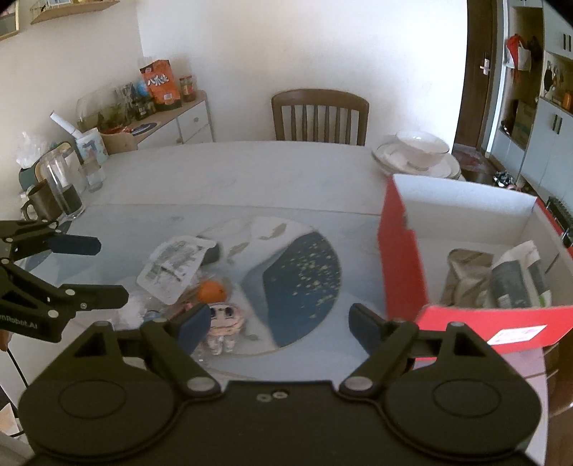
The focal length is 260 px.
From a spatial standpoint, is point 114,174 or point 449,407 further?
point 114,174

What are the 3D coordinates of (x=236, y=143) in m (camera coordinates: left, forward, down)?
(0.121, 0.696, -0.280)

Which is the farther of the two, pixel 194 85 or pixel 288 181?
pixel 194 85

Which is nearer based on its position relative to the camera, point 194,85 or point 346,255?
point 346,255

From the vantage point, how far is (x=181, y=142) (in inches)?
41.86

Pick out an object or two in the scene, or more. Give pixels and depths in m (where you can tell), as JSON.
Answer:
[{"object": "white-and-grey packet", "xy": [516, 280]}, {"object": "wooden chair", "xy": [321, 115], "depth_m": 1.149}, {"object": "round patterned mat", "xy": [301, 280], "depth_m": 0.343}, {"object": "mug", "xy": [39, 204]}, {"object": "silver pouch", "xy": [462, 272], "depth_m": 0.248}, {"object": "glass jug", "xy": [63, 186]}]

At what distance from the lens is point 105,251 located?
0.414 m

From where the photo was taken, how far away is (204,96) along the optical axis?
46.54 inches

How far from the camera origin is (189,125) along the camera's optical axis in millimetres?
1104

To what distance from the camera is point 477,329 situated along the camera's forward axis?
182 mm

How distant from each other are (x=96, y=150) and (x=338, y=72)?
3.435 feet

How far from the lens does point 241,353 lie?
0.273m

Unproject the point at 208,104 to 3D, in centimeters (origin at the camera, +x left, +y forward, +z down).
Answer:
(38.0, 123.6, -73.6)

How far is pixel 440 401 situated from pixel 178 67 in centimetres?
153.0

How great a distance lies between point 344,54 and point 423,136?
0.772 metres

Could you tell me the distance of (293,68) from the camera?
3.410 ft

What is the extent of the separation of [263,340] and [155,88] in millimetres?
1249

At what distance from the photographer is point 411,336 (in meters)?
0.075
